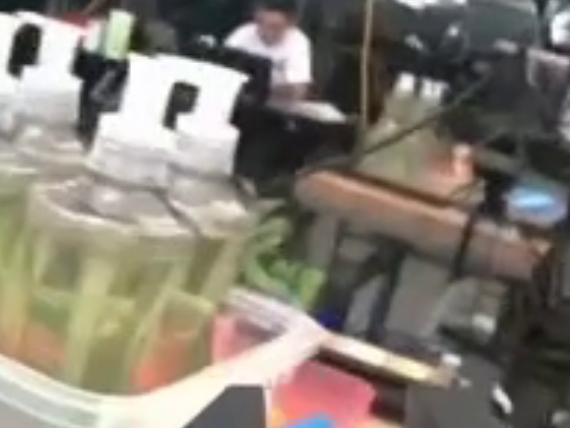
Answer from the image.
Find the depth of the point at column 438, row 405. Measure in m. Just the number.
0.099
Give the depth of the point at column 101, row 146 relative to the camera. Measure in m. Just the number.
0.335
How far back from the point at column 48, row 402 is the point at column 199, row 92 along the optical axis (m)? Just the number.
0.094
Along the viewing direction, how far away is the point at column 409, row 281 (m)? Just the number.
3.258
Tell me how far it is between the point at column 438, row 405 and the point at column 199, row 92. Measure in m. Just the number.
0.298
